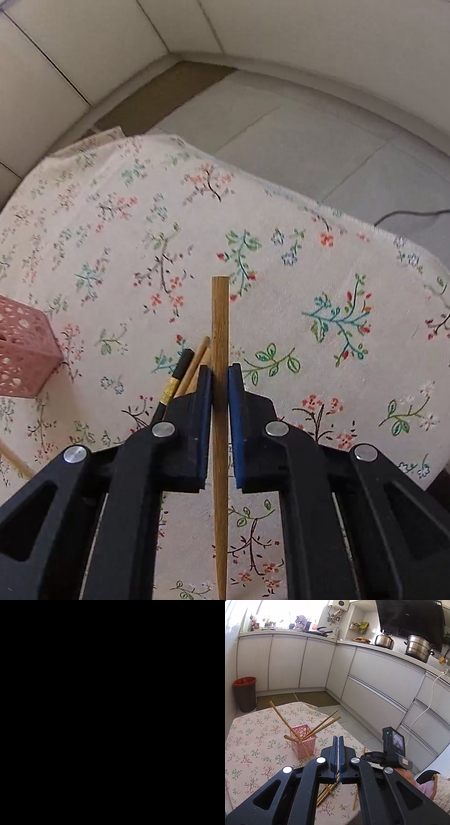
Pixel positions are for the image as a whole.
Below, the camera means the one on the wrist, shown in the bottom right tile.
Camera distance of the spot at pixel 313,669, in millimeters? 1247 millimeters
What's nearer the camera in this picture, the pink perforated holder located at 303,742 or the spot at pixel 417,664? the pink perforated holder located at 303,742
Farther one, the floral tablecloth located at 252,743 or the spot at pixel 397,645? the spot at pixel 397,645
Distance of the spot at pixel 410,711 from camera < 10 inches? no
